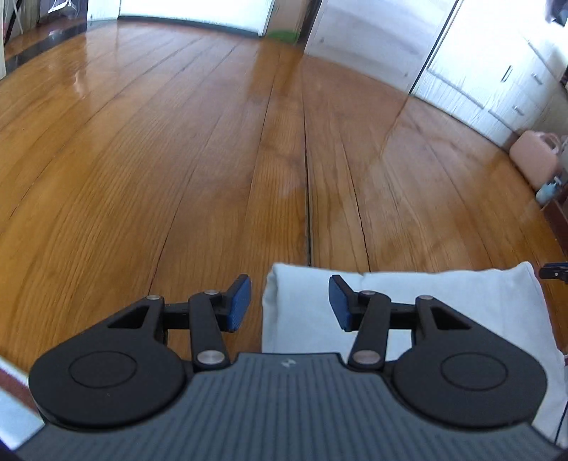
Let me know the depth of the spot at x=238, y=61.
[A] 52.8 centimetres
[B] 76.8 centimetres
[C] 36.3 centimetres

[A]

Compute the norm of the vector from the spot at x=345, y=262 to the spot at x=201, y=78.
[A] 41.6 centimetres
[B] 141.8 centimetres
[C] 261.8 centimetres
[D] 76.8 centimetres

[A]

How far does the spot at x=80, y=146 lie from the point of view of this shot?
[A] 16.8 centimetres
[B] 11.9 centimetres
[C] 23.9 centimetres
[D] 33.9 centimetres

[C]

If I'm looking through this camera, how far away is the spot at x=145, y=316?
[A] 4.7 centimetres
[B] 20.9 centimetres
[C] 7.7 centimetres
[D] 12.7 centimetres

[C]

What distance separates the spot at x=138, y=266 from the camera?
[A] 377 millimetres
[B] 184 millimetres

[B]

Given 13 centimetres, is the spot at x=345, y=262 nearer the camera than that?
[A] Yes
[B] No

[B]

